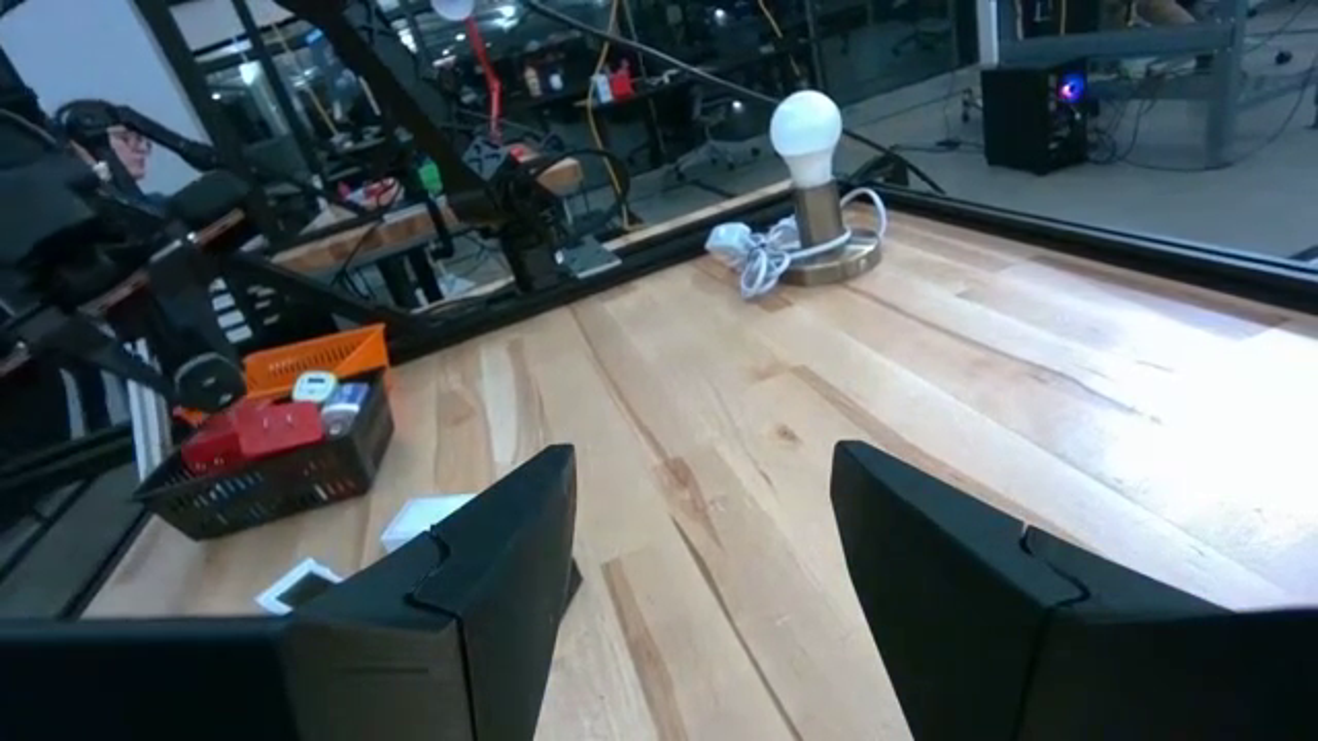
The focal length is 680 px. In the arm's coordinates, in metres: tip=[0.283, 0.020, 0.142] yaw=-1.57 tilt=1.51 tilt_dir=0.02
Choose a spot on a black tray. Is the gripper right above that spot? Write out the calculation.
Black tray: pixel (270, 478)
Where the gripper would land: below the image
Error right in the image ~ -0.313 m
Error up in the image ~ 0.280 m
Image right, in the arm's axes = (cos(yaw), sin(yaw)) = (cos(-1.57), sin(-1.57)) = (0.001, -1.000)
Image up, in the arm's axes = (-sin(yaw), cos(yaw)) = (1.000, 0.001)
Move = error right * image right + error up * image up = -0.313 * (0.001, -1.000) + 0.280 * (1.000, 0.001) = (0.280, 0.313) m
Target = tip + move = (0.283, 0.020) + (0.280, 0.313) = (0.563, 0.333) m
Length of the move = sqrt(0.280**2 + 0.313**2) = 0.420 m
Lined up (within 0.02 m)? 0.420 >= 0.02, so no
